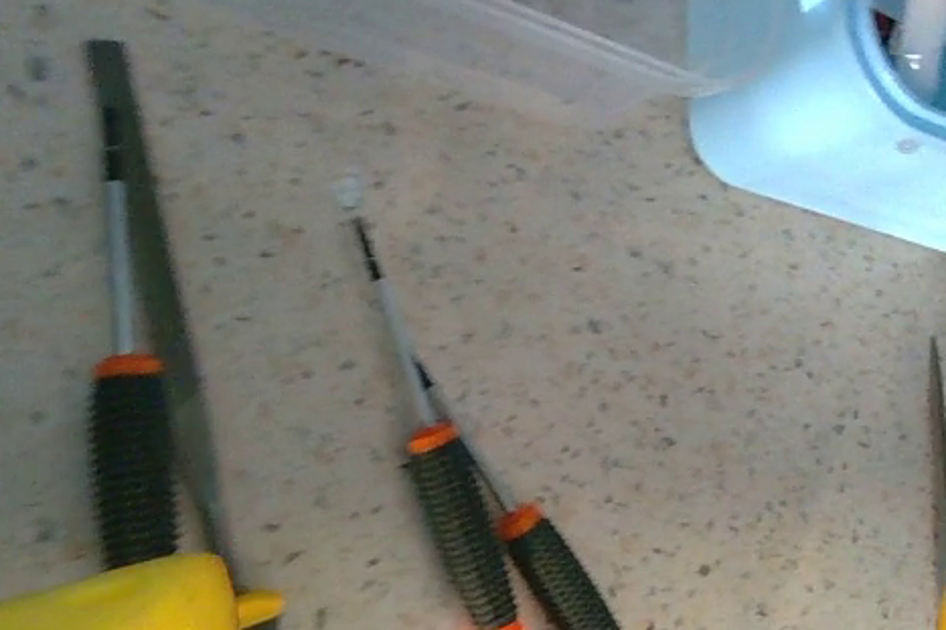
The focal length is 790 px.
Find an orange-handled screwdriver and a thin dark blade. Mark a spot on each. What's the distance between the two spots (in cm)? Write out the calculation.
Orange-handled screwdriver: at (454, 507), depth ≈ 17.1 cm
Thin dark blade: at (108, 59), depth ≈ 16.1 cm
Gap across the image ≈ 11.7 cm
Depth gap = 17.1 − 16.1 = 1.0 cm
Straight-line distance = √(gap across the image² + depth gap²) = √(11.7² + 1.0²) = 11.7 cm
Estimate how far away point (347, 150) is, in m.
0.185
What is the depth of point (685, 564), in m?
0.215
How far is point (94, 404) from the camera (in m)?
0.144
